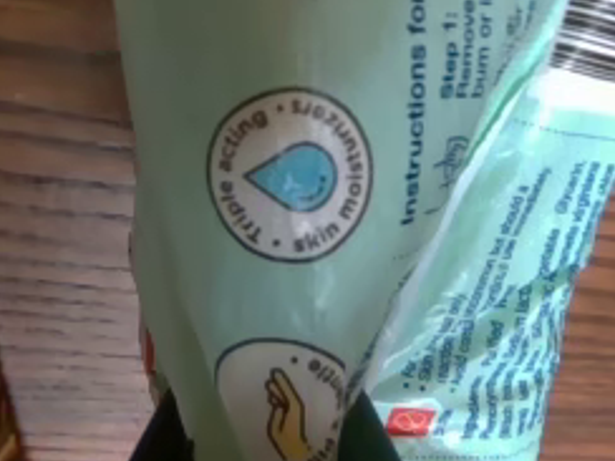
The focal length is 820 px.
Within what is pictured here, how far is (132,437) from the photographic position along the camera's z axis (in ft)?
0.539

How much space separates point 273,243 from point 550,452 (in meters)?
0.140

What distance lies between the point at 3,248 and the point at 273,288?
8.8 centimetres

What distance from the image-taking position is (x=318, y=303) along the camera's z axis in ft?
0.213

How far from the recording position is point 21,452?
160mm

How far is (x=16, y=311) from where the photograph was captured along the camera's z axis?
14.5 cm

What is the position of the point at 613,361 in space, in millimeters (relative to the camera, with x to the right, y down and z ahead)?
(61, 26, 172)

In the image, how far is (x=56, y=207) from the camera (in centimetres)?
13.5

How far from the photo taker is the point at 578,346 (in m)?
0.168

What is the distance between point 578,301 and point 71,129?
100 mm

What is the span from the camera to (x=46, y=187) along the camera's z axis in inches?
5.21

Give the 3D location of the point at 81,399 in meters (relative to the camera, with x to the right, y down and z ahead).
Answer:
(-0.043, 0.032, 0.157)

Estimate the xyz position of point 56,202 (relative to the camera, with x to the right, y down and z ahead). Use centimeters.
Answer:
(-4.2, -0.5, 13.4)

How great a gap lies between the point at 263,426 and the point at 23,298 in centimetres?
9.1

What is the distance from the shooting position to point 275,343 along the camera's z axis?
6.5 cm

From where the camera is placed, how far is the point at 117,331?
15.0cm
